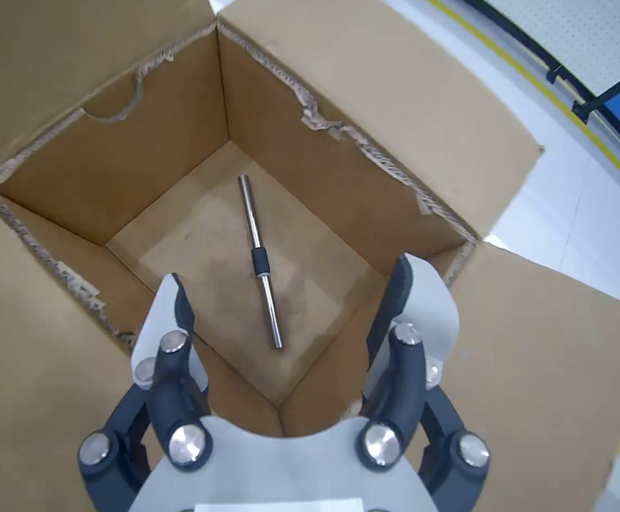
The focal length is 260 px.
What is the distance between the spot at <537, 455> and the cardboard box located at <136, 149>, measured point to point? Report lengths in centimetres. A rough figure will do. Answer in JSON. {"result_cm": 39}
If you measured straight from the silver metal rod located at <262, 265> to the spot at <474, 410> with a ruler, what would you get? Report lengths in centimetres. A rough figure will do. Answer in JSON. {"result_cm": 23}
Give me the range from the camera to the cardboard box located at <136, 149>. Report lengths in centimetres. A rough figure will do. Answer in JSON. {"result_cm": 25}
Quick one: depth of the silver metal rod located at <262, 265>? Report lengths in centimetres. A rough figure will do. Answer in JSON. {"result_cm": 31}
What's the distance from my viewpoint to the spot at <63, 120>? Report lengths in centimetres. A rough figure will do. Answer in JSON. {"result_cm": 18}
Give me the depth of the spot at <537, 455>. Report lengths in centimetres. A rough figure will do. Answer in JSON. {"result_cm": 15}
